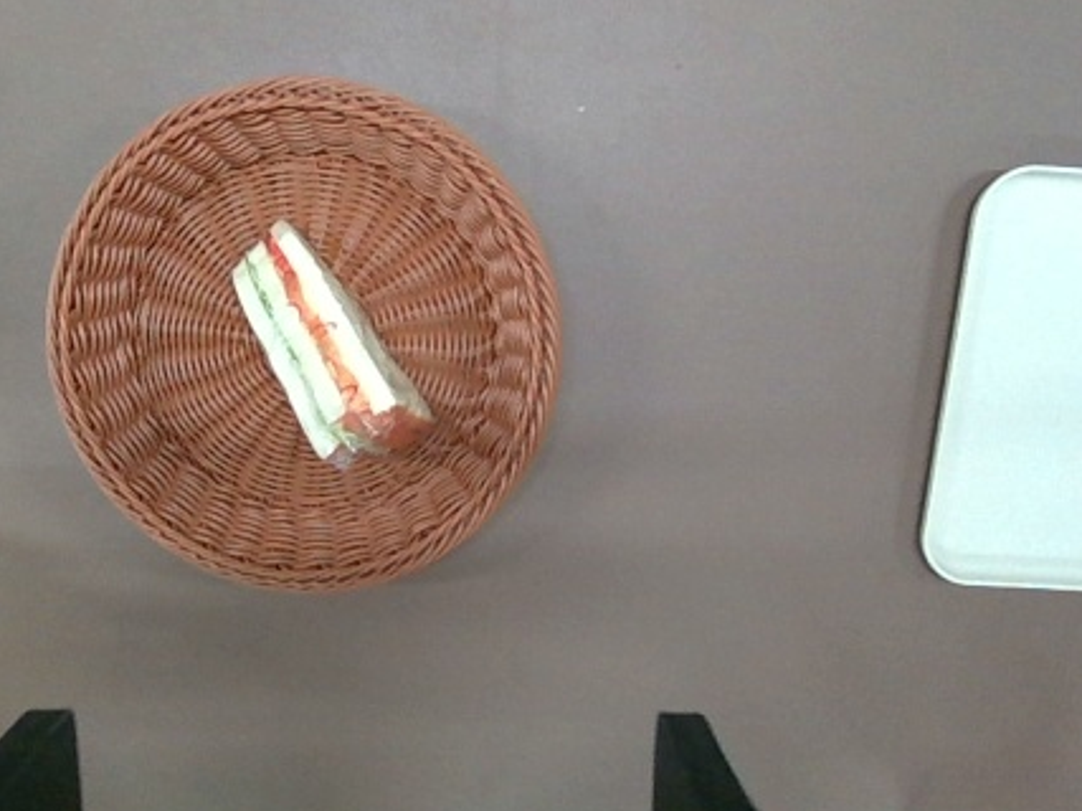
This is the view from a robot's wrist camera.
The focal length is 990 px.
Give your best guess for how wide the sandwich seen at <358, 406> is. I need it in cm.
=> 5.6 cm
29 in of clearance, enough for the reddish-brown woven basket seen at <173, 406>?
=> yes
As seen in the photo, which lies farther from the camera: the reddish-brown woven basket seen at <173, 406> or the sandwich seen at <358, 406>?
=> the reddish-brown woven basket
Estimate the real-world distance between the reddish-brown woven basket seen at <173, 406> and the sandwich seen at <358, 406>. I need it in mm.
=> 167 mm
